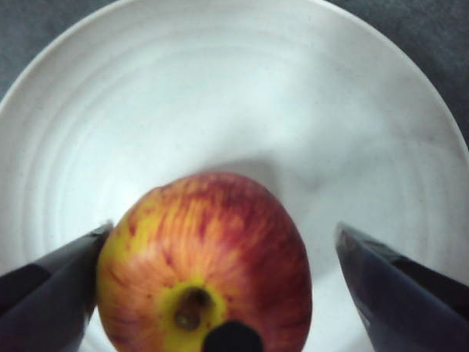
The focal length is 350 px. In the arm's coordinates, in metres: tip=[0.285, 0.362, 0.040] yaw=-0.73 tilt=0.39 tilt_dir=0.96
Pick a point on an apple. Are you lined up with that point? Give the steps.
Apple: pixel (205, 260)
Where the gripper would land: (226, 232)
Error right in the image ~ -0.004 m
Error up in the image ~ 0.000 m
Image right, in the arm's axes = (cos(yaw), sin(yaw)) = (cos(-0.73), sin(-0.73)) = (0.745, -0.667)
Image up, in the arm's axes = (-sin(yaw), cos(yaw)) = (0.667, 0.745)
Move = error right * image right + error up * image up = -0.004 * (0.745, -0.667) + 0.000 * (0.667, 0.745) = (-0.003, 0.003) m
Target = tip + move = (0.285, 0.362) + (-0.003, 0.003) = (0.282, 0.365) m
Length of the move = sqrt((-0.003)**2 + 0.003**2) = 0.004 m
Lined up (within 0.02 m)? 0.004 < 0.02, so yes
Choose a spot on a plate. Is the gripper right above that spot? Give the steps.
Plate: pixel (205, 74)
Where the gripper would land: (226, 232)
Error right in the image ~ -0.012 m
Error up in the image ~ 0.066 m
Image right, in the arm's axes = (cos(yaw), sin(yaw)) = (cos(-0.73), sin(-0.73)) = (0.745, -0.667)
Image up, in the arm's axes = (-sin(yaw), cos(yaw)) = (0.667, 0.745)
Move = error right * image right + error up * image up = -0.012 * (0.745, -0.667) + 0.066 * (0.667, 0.745) = (0.035, 0.057) m
Target = tip + move = (0.285, 0.362) + (0.035, 0.057) = (0.320, 0.419) m
Length of the move = sqrt(0.035**2 + 0.057**2) = 0.067 m
Lined up (within 0.02 m)? 0.067 >= 0.02, so no
